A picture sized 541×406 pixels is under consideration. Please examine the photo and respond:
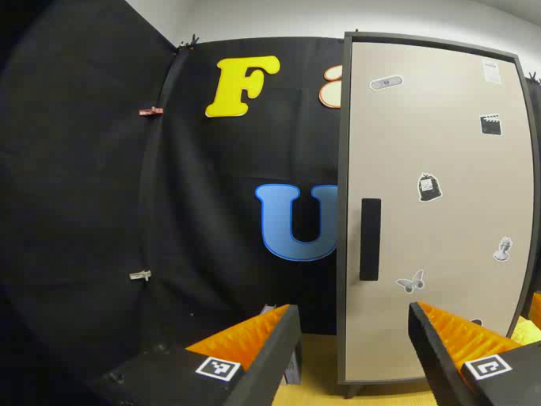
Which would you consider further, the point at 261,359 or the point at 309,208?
the point at 309,208

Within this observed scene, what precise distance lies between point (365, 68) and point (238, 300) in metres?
0.967

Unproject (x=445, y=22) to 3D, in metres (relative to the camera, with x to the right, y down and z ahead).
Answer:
(0.800, -1.080, 0.751)

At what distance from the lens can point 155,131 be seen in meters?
0.982

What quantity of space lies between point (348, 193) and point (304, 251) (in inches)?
20.47

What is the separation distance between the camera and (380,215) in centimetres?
34.0

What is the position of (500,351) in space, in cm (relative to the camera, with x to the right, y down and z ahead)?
(8.4, 7.5, 5.4)

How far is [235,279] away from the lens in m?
0.943

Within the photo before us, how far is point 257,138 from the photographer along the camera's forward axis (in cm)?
90.0

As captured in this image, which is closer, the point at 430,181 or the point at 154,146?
the point at 430,181

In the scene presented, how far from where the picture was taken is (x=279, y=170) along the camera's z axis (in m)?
0.882

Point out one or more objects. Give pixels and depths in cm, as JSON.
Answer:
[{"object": "tall cabinet", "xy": [440, 159], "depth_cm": 33.4}, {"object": "dark vertical handle", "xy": [370, 239], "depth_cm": 34.8}]

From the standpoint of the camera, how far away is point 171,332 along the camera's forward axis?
1.045 m

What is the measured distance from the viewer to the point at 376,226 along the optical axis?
1.127 ft

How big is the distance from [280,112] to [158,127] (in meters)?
0.541

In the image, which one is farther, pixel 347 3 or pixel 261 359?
pixel 347 3

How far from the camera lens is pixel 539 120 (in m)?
0.623

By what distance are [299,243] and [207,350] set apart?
784 millimetres
